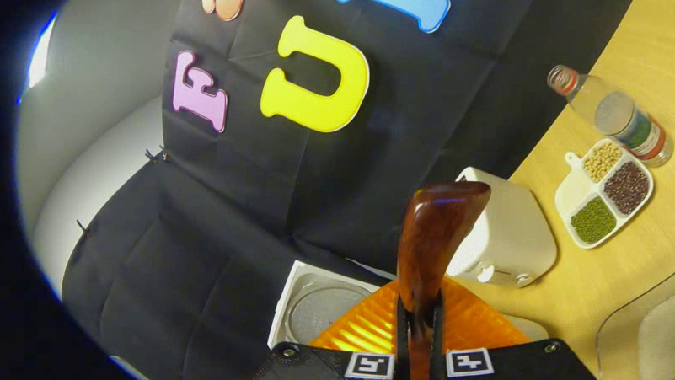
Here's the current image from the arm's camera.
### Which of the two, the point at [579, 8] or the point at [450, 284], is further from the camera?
point at [579, 8]

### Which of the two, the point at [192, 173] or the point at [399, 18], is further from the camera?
point at [192, 173]

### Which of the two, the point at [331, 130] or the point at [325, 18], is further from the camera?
point at [331, 130]

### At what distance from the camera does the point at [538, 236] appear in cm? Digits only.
33.0

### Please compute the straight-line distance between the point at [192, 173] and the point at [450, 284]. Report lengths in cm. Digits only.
110.7

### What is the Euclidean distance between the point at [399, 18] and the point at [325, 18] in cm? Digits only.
19.3

